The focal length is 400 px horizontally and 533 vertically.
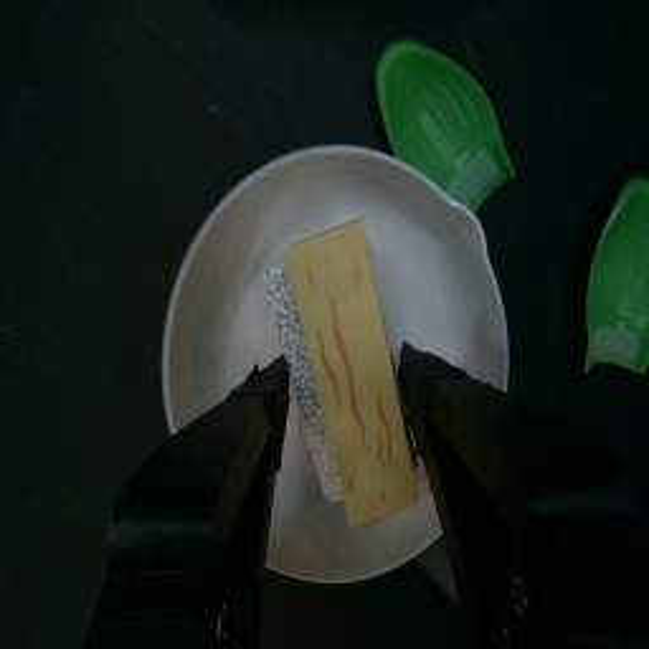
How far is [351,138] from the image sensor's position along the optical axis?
153 mm

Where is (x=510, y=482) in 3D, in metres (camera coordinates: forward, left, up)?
(0.076, -0.036, -0.023)

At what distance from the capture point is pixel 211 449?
86 mm

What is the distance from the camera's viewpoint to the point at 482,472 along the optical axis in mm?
87

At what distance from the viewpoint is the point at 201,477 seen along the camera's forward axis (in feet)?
0.254

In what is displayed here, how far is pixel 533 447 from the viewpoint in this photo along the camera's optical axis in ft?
0.261

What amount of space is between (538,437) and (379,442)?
59mm

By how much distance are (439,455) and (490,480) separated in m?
0.036

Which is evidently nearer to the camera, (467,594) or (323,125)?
(467,594)

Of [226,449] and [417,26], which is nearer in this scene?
[226,449]

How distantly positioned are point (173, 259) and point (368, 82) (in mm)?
93

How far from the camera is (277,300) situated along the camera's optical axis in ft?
0.460

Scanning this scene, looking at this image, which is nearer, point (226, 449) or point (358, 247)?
point (226, 449)

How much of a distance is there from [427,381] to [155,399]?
11.7cm

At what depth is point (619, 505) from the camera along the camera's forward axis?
7.0cm

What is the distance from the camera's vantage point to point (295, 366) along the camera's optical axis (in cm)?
14.2

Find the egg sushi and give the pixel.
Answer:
(348, 368)

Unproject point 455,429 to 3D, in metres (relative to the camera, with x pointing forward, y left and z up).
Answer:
(0.100, -0.033, -0.020)

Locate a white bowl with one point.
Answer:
(216, 305)
